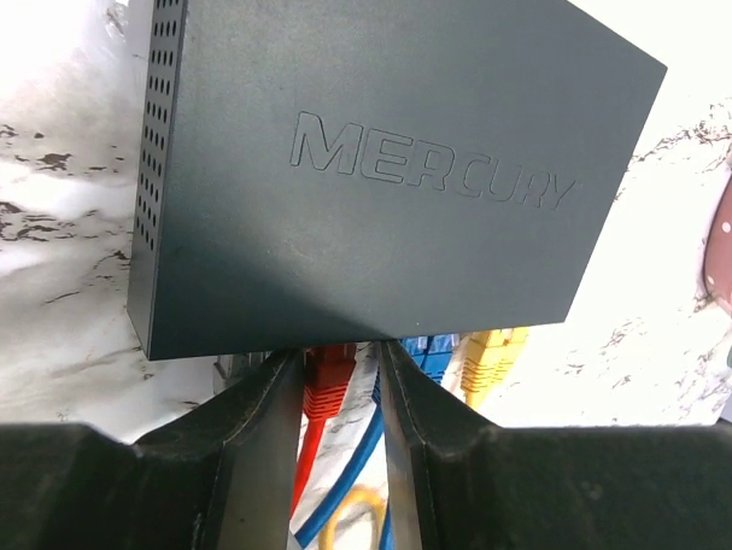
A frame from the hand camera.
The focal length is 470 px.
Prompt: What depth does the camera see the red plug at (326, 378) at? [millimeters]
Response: 141mm

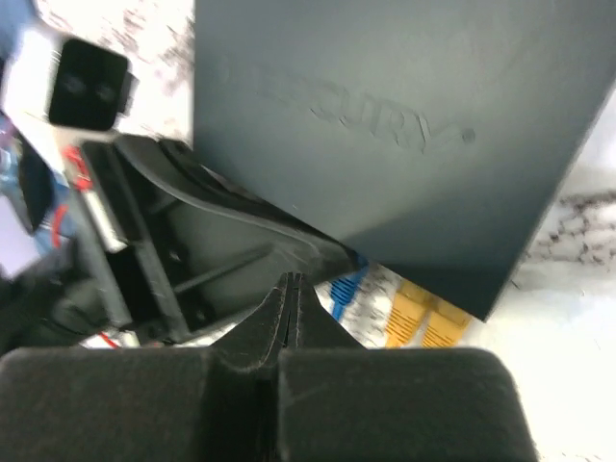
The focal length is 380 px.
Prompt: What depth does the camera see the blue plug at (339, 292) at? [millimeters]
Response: 182mm

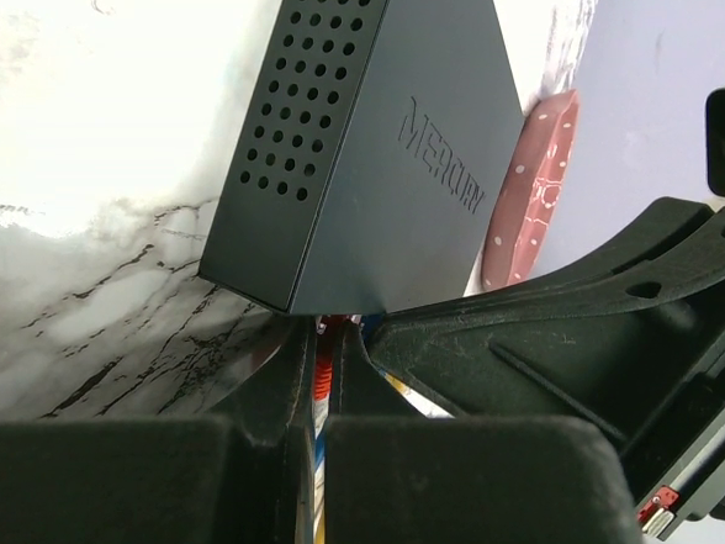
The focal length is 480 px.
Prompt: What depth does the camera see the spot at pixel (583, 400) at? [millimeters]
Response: 146mm

